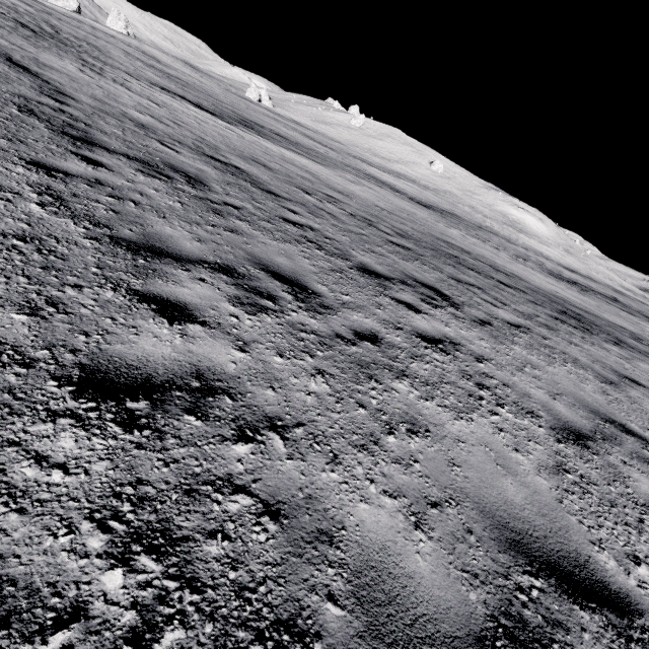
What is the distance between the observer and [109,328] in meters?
2.48

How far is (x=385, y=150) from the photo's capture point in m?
76.1

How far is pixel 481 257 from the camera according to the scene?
53.1 ft

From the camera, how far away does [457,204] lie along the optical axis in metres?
57.3

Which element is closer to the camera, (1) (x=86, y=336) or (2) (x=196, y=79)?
(1) (x=86, y=336)

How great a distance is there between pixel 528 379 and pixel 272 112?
234 feet

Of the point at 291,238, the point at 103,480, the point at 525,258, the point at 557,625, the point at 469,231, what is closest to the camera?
the point at 103,480

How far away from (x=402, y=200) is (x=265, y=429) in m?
26.2

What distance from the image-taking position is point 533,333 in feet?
26.2

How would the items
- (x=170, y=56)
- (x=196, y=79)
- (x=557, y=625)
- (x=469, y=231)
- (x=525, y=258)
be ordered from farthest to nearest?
(x=170, y=56) > (x=196, y=79) > (x=525, y=258) > (x=469, y=231) > (x=557, y=625)

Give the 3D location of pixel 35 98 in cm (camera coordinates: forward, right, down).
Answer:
(686, -610, -477)

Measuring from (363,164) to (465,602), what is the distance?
1959 inches

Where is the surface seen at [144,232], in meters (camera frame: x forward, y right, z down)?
(3.99, -2.22, -1.13)

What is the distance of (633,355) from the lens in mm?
10984

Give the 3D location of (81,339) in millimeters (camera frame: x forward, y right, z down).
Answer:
(2283, -1709, 103)

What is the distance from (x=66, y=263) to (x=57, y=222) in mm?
837

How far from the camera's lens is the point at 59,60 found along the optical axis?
41.4 feet

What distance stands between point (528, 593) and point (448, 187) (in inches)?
3178

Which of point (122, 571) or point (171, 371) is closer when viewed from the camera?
point (122, 571)

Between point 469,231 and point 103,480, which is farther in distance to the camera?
point 469,231

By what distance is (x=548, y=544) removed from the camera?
8.36 feet

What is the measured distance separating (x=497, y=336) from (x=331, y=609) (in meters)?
6.16

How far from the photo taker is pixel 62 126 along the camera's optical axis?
6094mm
